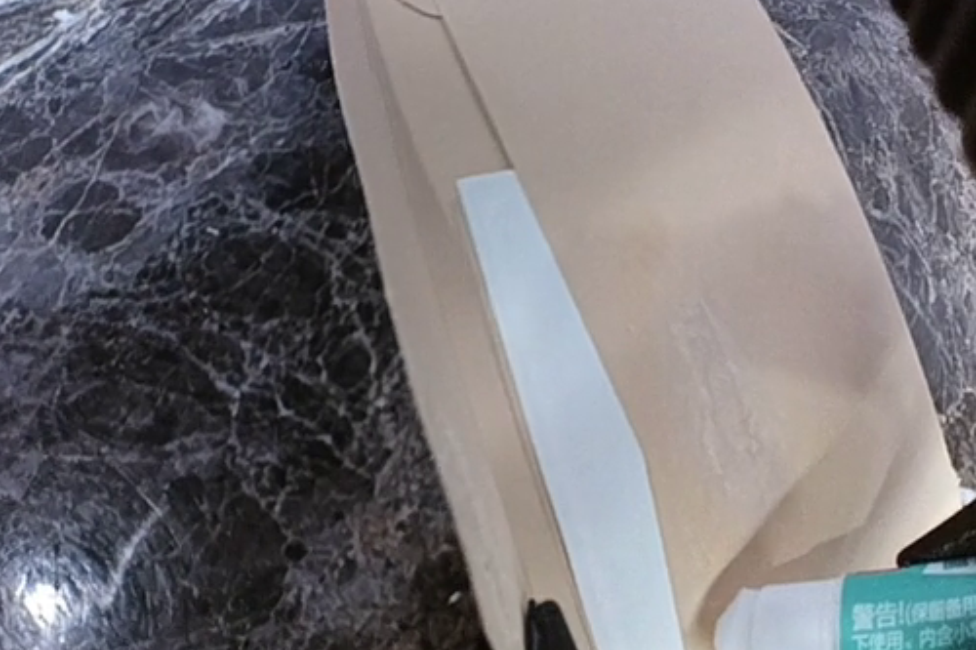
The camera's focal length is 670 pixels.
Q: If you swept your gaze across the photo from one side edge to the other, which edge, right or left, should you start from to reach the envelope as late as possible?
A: left
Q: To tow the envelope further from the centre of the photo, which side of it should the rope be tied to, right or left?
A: right
